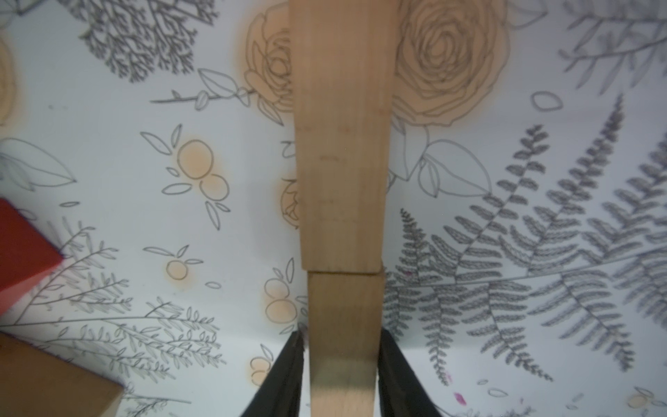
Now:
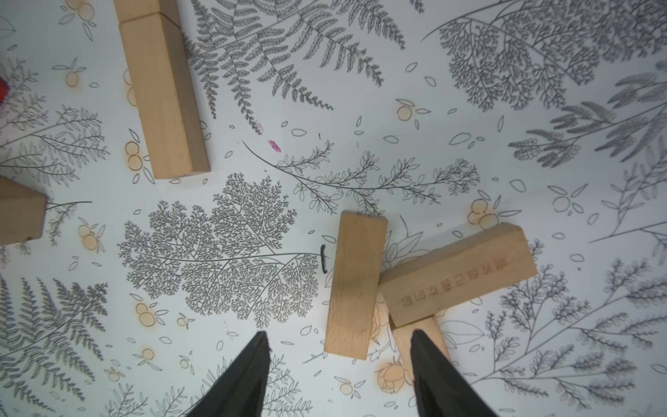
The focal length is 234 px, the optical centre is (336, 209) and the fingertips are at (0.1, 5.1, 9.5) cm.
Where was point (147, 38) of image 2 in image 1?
[350, 302]
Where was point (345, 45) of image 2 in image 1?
[606, 323]
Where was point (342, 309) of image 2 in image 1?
out of view
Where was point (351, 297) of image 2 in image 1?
out of view
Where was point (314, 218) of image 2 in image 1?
out of view
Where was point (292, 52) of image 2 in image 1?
[529, 314]
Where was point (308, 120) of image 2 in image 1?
[515, 385]
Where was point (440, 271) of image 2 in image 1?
out of view
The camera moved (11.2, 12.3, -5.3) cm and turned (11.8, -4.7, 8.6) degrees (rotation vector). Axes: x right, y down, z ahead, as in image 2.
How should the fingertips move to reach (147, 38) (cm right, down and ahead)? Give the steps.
Same point in image 1: (350, 302)
Lens distortion: small
Corrected for the turn = (350, 302) rotated by (-11.8, 4.7, -8.6) degrees = (392, 360)
Parallax in y = 360 - 38 = 322 px
Pixels from centre = 360 - 209 = 151 px
Depth = (focal length * move down - pixels from centre * move ahead) / parallax = (234 * 12.3 - 151 * (-5.3)) / 322 = (2878.2 - (-800.3)) / 322 = 3678.5 / 322 = 11.4 cm
Right of the camera ~ -9.3 cm
Down from the camera ~ -7.8 cm
From the fingertips = (right, down, depth) - fingertips = (-9.3, -7.8, 11.4) - (0.1, 5.1, 9.5) = (-9.4, -12.9, 1.9) cm
Would closing now pinch that exact spot? no
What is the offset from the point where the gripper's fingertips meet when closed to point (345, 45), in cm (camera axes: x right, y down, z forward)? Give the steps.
Same point in image 1: (606, 323)
Lens distortion: small
Corrected for the turn = (606, 323) rotated by (-11.8, 4.7, -8.6) degrees = (718, 352)
Parallax in x = 718 - 345 = 373 px
Pixels from centre = 718 - 336 = 382 px
Depth = (focal length * move right - pixels from centre * move ahead) / parallax = (234 * 11.2 - 382 * (-5.3)) / 373 = (2620.8 - (-2024.6)) / 373 = 4645.4 / 373 = 12.5 cm
Right of the camera ~ 0.5 cm
Down from the camera ~ -8.3 cm
From the fingertips = (right, down, depth) - fingertips = (0.5, -8.3, 12.5) - (0.1, 5.1, 9.5) = (0.4, -13.4, 3.0) cm
Would closing now pinch that exact spot? no
